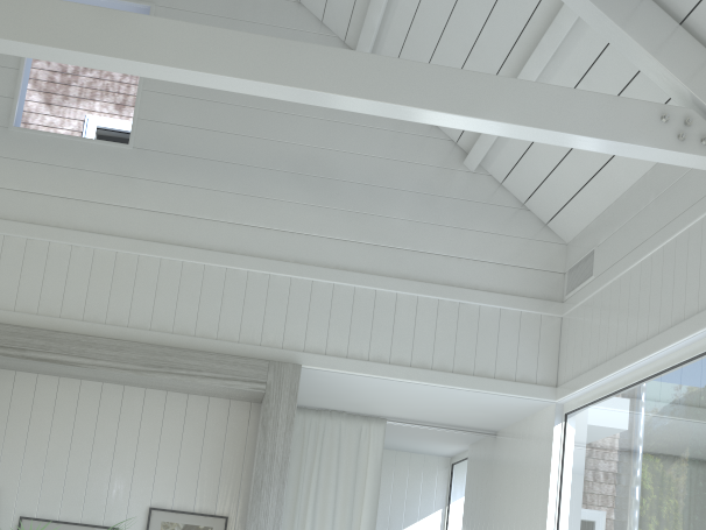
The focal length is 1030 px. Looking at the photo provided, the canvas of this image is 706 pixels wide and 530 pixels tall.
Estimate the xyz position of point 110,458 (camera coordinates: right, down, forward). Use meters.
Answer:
(-1.53, 1.21, 6.34)

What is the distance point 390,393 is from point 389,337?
1.66ft

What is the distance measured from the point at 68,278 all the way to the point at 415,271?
2163 mm

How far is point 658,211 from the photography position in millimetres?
5394

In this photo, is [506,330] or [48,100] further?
[48,100]

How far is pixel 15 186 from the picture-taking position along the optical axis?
6.40 metres

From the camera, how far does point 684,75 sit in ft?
15.1

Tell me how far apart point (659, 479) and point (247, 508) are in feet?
8.65

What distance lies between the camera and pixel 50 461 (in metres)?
6.28

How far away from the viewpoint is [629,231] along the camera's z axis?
18.9 ft

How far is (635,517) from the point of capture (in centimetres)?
515

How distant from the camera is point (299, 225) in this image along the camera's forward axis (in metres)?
6.60

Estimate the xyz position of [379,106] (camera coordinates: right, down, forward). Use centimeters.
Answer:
(11, -65, 440)

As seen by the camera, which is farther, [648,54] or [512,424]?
[512,424]

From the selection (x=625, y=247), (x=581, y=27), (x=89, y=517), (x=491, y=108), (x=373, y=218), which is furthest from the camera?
(x=373, y=218)

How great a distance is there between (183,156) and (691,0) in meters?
3.26

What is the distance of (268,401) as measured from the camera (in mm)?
6154

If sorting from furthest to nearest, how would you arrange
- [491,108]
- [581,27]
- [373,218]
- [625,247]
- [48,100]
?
[48,100] → [373,218] → [625,247] → [581,27] → [491,108]

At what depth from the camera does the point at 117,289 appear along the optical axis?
631 centimetres

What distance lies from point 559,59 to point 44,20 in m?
2.62

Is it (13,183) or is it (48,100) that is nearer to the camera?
(13,183)

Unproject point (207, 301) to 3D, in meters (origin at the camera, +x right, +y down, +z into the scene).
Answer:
(-0.90, 0.23, 6.37)

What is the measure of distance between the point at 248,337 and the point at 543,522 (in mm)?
2185
